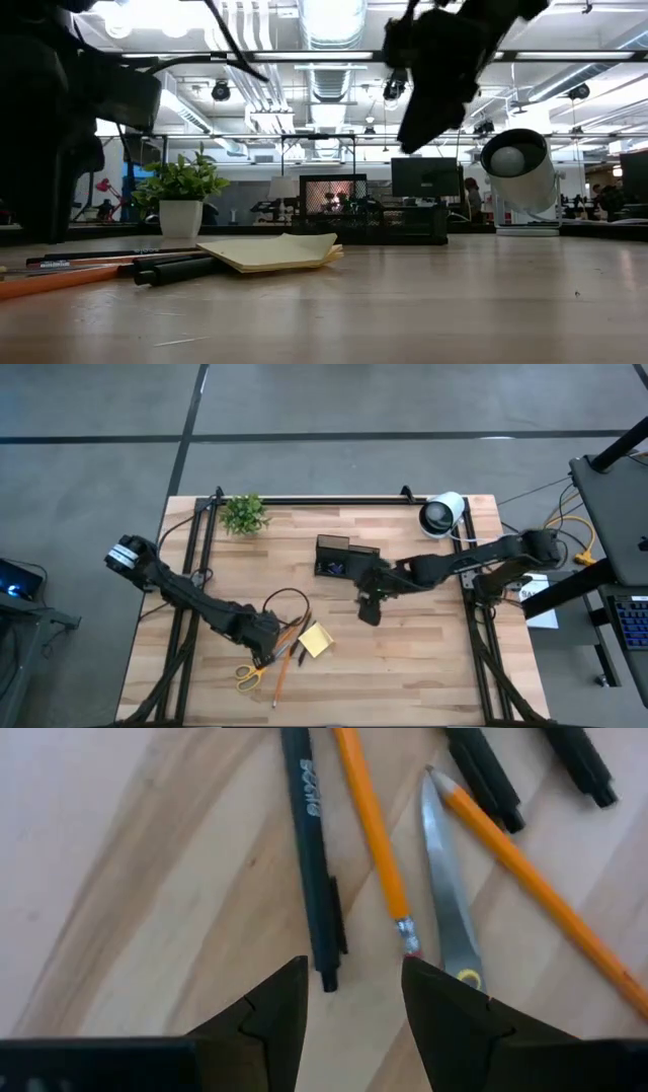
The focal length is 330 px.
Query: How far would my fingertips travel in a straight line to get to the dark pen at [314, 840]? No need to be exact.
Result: The distance from the fingertips to the dark pen at [314, 840] is 2 inches.
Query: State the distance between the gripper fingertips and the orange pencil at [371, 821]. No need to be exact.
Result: The distance separating the orange pencil at [371, 821] from the fingertips is 2 inches.
